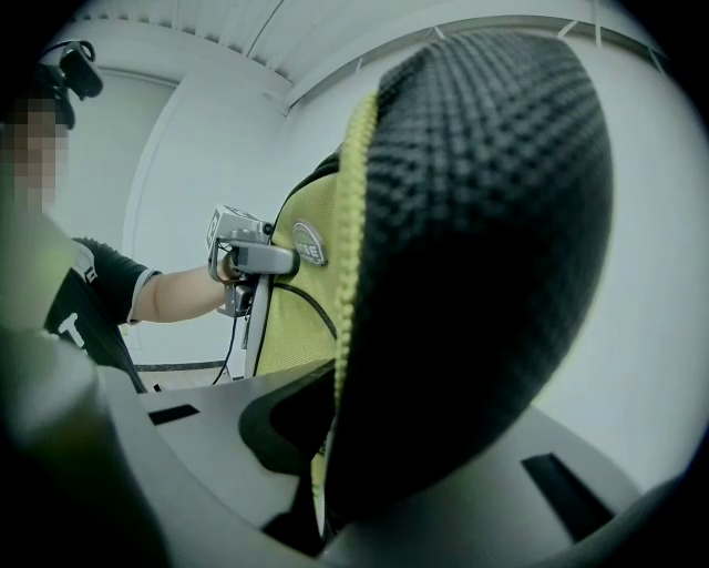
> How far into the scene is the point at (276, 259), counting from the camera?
139 mm
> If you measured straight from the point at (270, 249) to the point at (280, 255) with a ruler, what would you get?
12 mm
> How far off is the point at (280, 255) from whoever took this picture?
139 mm
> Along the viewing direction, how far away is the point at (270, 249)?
139 mm
